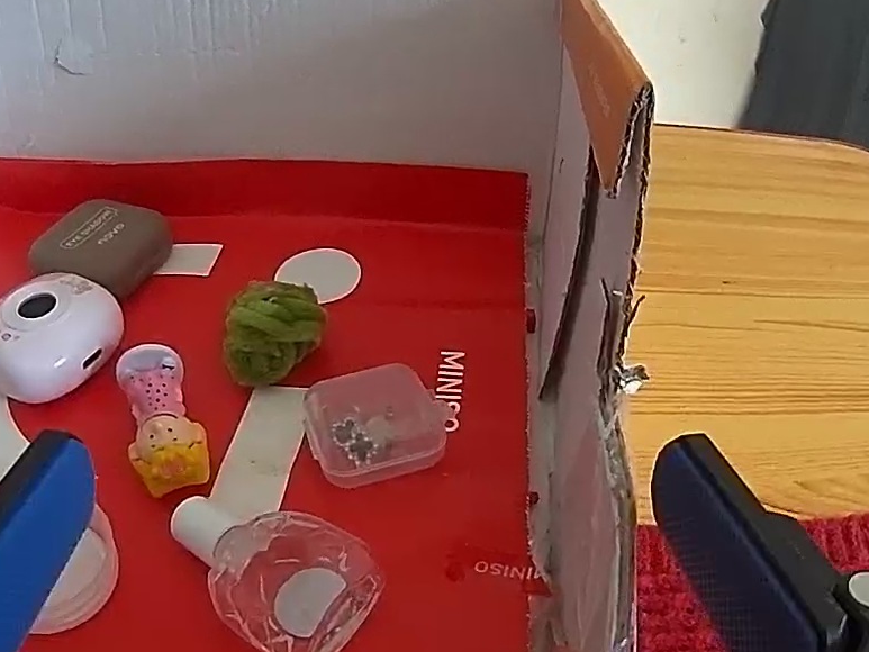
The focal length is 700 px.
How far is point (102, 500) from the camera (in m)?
0.158
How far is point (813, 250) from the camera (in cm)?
25.2
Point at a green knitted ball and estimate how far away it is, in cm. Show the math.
Pixel: (271, 319)
Endpoints: (274, 281), (274, 383)
Size in the image = 383 - 281 = 102 px
True size: about 2.9 cm
Distance from the camera = focal length * true size / size in the image = 700 * 2.9 / 102 = 19.9 cm
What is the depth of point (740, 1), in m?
0.963
